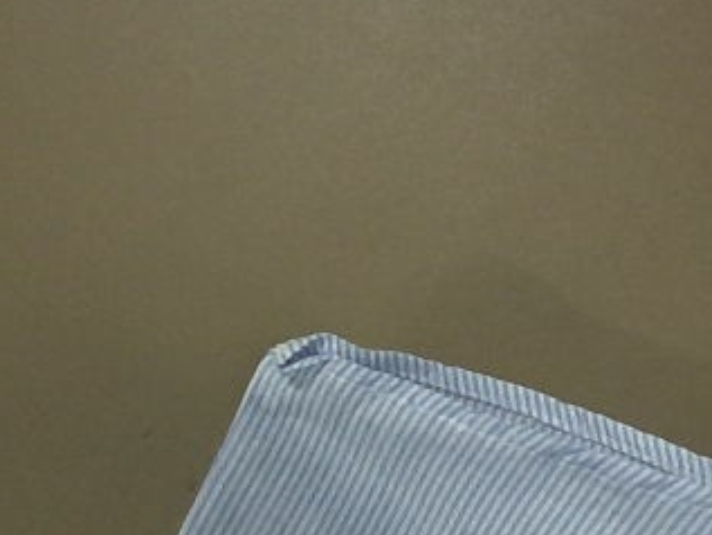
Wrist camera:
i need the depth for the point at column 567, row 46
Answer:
289 millimeters
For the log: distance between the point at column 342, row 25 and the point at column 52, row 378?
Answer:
135 millimeters
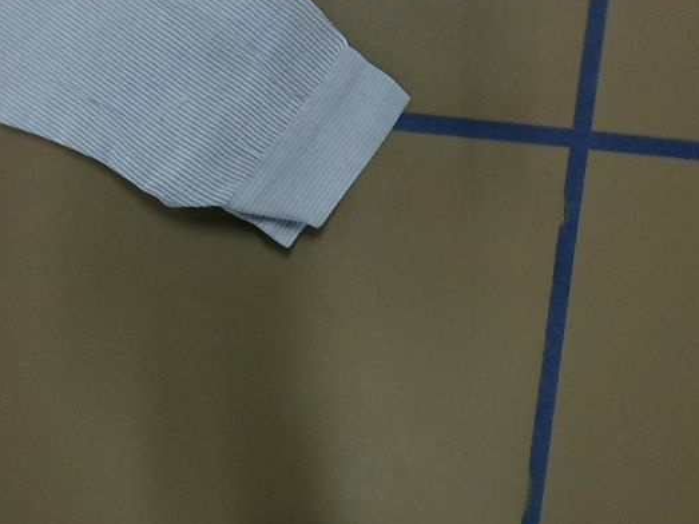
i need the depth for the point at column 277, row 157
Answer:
320 millimeters
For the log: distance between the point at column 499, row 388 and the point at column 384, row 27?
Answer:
201 millimeters
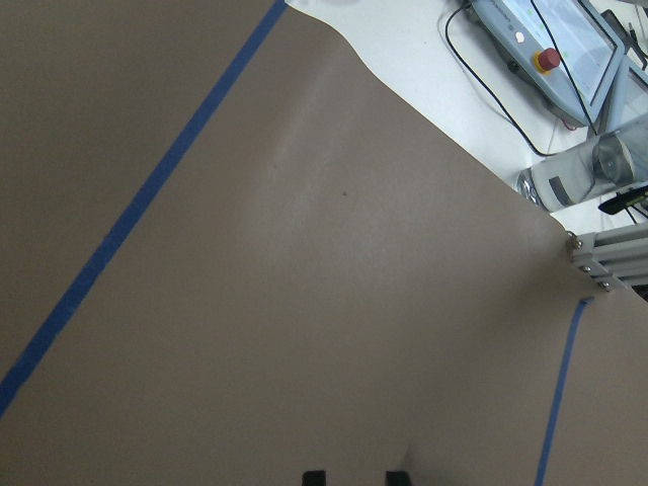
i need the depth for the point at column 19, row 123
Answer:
275 millimeters
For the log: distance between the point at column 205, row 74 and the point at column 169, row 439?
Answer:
244 millimeters
